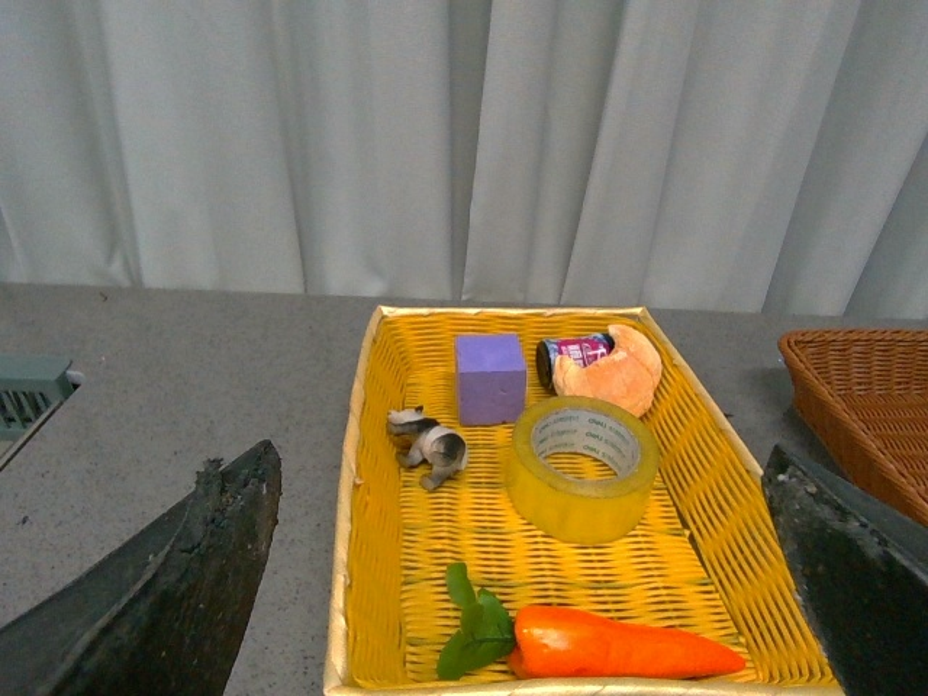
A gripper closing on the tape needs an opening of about 100 mm.
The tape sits 397 mm from the camera.
